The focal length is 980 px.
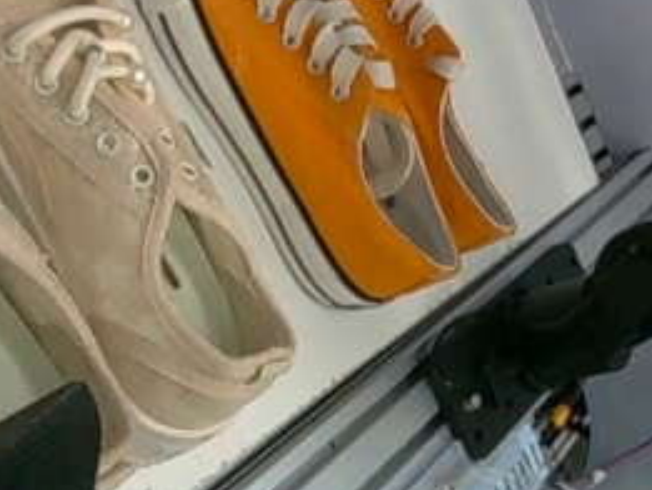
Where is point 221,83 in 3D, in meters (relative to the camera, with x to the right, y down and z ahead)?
(-0.048, -0.075, 0.470)

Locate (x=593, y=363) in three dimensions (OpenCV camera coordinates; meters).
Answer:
(0.158, 0.070, 0.567)

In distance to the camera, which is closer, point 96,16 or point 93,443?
point 93,443

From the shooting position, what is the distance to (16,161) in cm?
35.2

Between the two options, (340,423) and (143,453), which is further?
(340,423)

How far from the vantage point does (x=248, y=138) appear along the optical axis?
47.7 centimetres

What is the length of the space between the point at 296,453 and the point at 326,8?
21.3 centimetres

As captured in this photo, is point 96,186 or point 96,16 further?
point 96,16

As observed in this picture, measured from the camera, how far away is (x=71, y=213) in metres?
0.348

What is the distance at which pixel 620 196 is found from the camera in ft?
2.597

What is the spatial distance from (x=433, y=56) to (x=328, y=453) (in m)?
0.210

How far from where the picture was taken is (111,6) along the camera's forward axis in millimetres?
393

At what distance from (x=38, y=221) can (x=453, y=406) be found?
0.282 metres

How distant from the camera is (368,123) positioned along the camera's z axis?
1.622 ft

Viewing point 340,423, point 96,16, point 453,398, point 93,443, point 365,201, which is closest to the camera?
point 93,443

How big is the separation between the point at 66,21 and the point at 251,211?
6.28 inches

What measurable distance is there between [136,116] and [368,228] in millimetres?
151

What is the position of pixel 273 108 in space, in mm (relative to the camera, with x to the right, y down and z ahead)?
(-24, -64, 469)

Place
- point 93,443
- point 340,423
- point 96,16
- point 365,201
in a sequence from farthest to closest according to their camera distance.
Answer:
point 340,423
point 365,201
point 96,16
point 93,443

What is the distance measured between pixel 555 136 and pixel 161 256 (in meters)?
0.468

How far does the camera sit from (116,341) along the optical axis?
35.3 cm

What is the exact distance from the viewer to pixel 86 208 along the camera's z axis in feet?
1.135

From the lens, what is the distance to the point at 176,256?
1.220 ft
